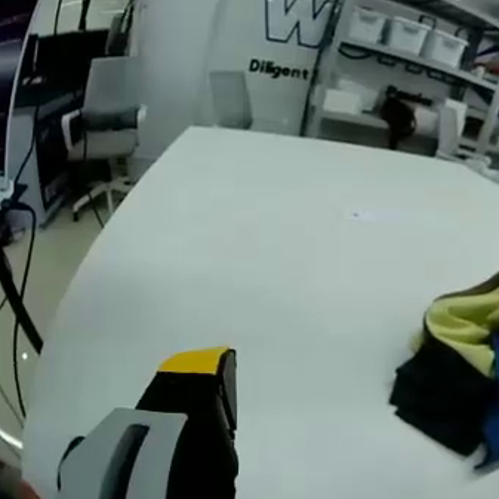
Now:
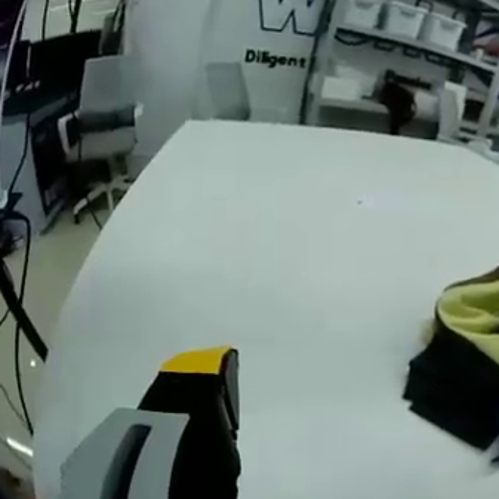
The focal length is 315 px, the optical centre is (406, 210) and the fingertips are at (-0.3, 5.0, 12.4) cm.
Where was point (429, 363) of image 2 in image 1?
[417, 371]
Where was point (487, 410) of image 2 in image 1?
[471, 419]
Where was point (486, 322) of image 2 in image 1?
[473, 333]
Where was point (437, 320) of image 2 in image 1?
[425, 330]
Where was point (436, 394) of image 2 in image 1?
[422, 401]
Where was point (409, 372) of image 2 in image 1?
[396, 379]
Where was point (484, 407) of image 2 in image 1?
[468, 416]
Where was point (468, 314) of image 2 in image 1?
[455, 325]
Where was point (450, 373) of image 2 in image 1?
[437, 382]
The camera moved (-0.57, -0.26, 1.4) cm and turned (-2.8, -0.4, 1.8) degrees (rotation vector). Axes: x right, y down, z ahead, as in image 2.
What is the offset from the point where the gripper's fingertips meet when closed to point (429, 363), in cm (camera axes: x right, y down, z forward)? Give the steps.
In image 1: (417, 371)
Lens distortion: too large to triangulate
Depth ≈ 28.8 cm
Right of the camera ≈ 2.3 cm
Down from the camera ≈ 15.3 cm
From the fingertips = (right, down, depth) - fingertips = (2.3, 15.3, 28.8) - (-0.3, 5.0, 12.4) = (2.6, 10.3, 16.4) cm
Between the fingers? no
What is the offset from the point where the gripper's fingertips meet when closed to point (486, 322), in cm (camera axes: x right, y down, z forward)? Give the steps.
In image 1: (473, 333)
Lens distortion: too large to triangulate
Depth ≈ 32.0 cm
Right of the camera ≈ 8.7 cm
Down from the camera ≈ 12.1 cm
From the fingertips = (right, down, depth) - fingertips = (8.7, 12.1, 32.0) - (-0.3, 5.0, 12.4) = (9.0, 7.1, 19.6) cm
Between the fingers? no
